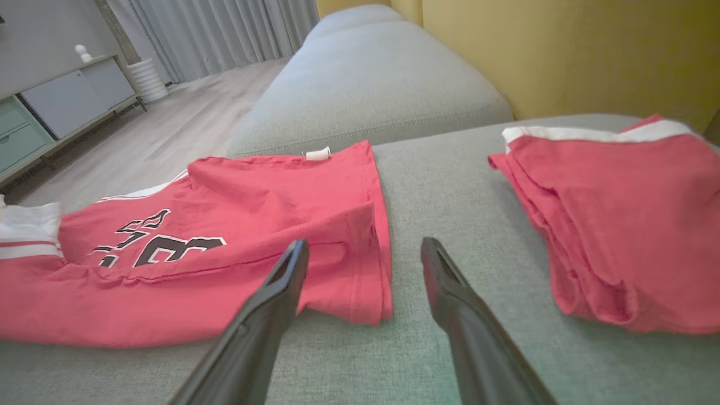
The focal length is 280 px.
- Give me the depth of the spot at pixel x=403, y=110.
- about 478 mm
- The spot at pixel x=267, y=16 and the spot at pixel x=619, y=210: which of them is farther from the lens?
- the spot at pixel x=267, y=16
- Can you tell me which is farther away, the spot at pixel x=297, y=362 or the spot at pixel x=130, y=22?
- the spot at pixel x=130, y=22
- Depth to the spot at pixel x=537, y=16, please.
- about 406 mm
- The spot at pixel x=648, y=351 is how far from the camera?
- about 124 mm
